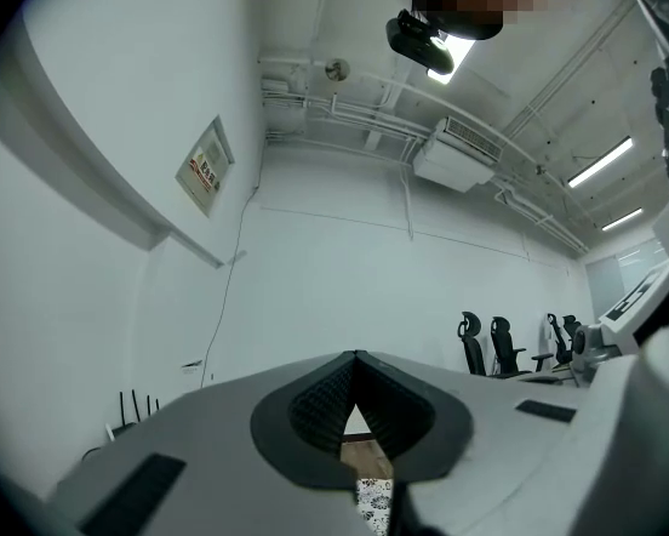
Is it the case that pixel (253, 342) is closer to the camera than pixel (451, 295)? (Y/N)
Answer: Y
Which of pixel (216, 209) and pixel (423, 235) is at the greater distance from the camera?
Answer: pixel (423, 235)
Camera-to-pixel (262, 328) range in meters?
Answer: about 1.35 metres
What distance separates pixel (213, 346) from the camera in meters?
Answer: about 1.20 metres
Tell me the distance from the viewpoint to pixel (358, 235). Give it in meters.
Answer: about 1.68 metres
Straight-line distance, pixel (262, 328) to pixel (213, 346) in meters?
Answer: about 0.40 metres
